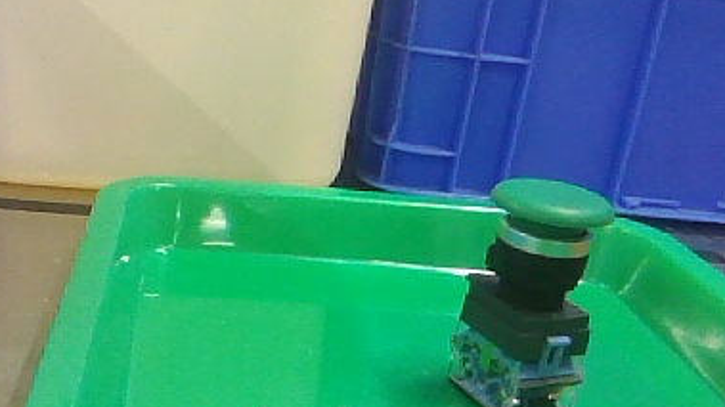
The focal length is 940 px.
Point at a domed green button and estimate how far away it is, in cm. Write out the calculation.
Position in the image: (555, 205)
Endpoints: (492, 192), (612, 216)
Apparent size = sqrt((612 - 492)^2 + (216 - 192)^2) = 122 px
Physical size: about 3.6 cm
Distance = focal length * physical size / apparent size = 940 * 3.6 / 122 = 27.7 cm
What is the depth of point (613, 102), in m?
0.513
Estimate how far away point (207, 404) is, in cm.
30.8
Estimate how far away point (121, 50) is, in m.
0.463
